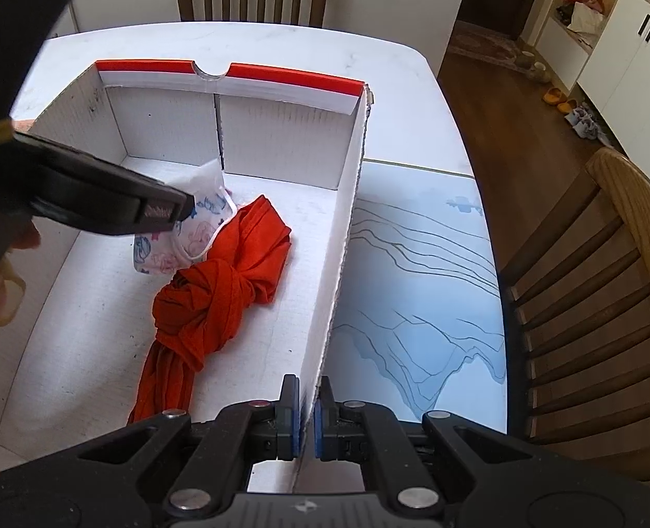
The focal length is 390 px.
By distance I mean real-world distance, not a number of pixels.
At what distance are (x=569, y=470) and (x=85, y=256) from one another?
0.990ft

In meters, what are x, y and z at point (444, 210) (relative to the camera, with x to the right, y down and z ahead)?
(0.100, -0.046, 0.315)

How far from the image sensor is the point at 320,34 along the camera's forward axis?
0.468 metres

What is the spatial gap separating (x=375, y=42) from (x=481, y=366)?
1.447 feet

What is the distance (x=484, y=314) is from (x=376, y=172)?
14.9 centimetres

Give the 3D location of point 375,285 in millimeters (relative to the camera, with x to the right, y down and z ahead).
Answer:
(35, 14, 269)

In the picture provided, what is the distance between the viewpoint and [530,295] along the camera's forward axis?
0.615 m

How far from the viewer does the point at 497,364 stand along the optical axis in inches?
9.72

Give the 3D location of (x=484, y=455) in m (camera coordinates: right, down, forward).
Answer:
(0.036, 0.041, 0.073)

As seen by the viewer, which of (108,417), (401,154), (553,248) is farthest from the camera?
(553,248)

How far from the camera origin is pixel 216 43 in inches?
17.10

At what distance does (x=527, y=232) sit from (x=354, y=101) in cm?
130.3

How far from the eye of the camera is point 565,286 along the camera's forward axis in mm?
1113

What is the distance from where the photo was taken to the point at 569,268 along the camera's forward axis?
535 mm

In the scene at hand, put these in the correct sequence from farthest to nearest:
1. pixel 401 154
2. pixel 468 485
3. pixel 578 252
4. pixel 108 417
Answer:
pixel 578 252 → pixel 401 154 → pixel 108 417 → pixel 468 485

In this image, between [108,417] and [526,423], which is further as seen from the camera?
[526,423]

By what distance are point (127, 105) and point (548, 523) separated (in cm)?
31.4

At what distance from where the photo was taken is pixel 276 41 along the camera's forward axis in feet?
1.466

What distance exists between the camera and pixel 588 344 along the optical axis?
99.5 cm

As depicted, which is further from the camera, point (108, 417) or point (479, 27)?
point (479, 27)

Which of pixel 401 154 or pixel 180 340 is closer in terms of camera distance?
pixel 180 340

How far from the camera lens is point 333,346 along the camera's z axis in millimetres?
241

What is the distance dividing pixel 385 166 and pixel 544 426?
0.876 metres
